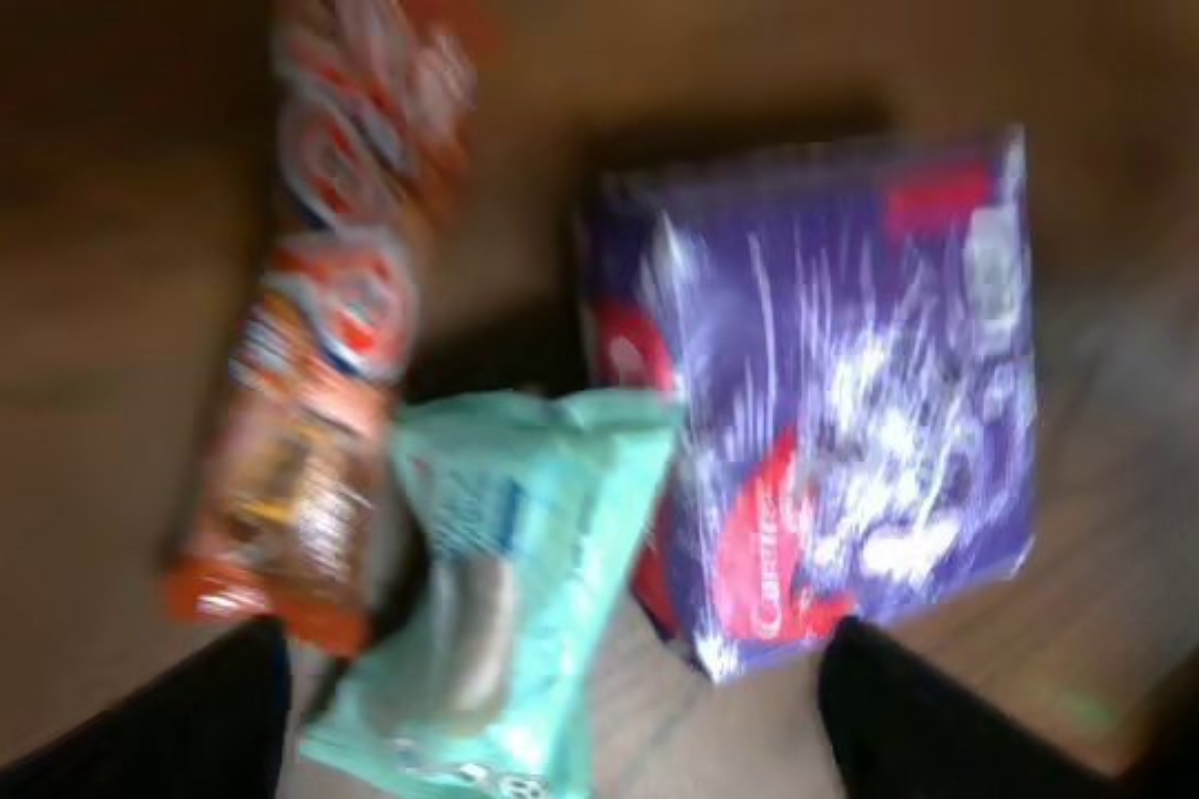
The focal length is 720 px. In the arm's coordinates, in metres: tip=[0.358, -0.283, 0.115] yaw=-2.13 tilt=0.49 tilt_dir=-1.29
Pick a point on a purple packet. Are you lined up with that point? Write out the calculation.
Purple packet: at (807, 280)
Spot straight below the gripper: (428, 504)
Error right in the image ≈ 0.085 m
Error up in the image ≈ 0.055 m
Image right, in the arm's axes = (cos(yaw), sin(yaw)) = (cos(-2.13), sin(-2.13)) = (-0.531, -0.848)
Image up, in the arm's axes = (-sin(yaw), cos(yaw)) = (0.848, -0.531)
Move = error right × image right + error up × image up = 0.085 × (-0.531, -0.848) + 0.055 × (0.848, -0.531) = (0.002, -0.101) m
Target = tip + move = (0.358, -0.283) + (0.002, -0.101) = (0.360, -0.384) m
Distance to move = √(0.002² + (-0.101)²) = 0.101 m
Lined up (within 0.02 m)? 0.101 ≥ 0.02, so no
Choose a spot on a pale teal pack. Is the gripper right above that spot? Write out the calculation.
Pale teal pack: at (531, 473)
Spot straight below the gripper: (428, 504)
Error right in the image ≈ 0.022 m
Error up in the image ≈ 0.009 m
Image right, in the arm's axes = (cos(yaw), sin(yaw)) = (cos(-2.13), sin(-2.13)) = (-0.531, -0.848)
Image up, in the arm's axes = (-sin(yaw), cos(yaw)) = (0.848, -0.531)
Move = error right × image right + error up × image up = 0.022 × (-0.531, -0.848) + 0.009 × (0.848, -0.531) = (-0.004, -0.023) m
Target = tip + move = (0.358, -0.283) + (-0.004, -0.023) = (0.354, -0.306) m
Distance to move = √((-0.004)² + (-0.023)²) = 0.023 m
Lined up (within 0.02 m)? 0.023 ≥ 0.02, so no
